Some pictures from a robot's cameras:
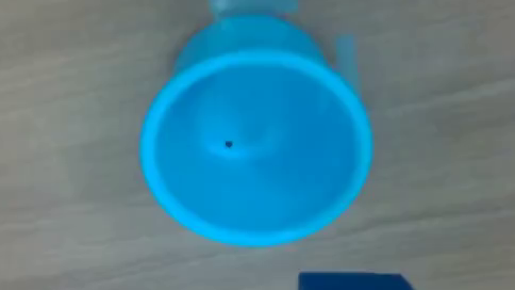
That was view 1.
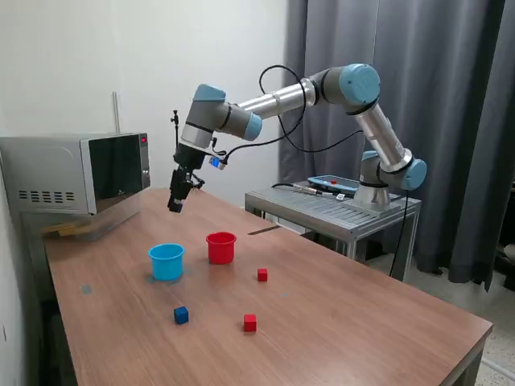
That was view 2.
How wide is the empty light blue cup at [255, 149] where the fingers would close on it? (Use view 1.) ~3.8 inches
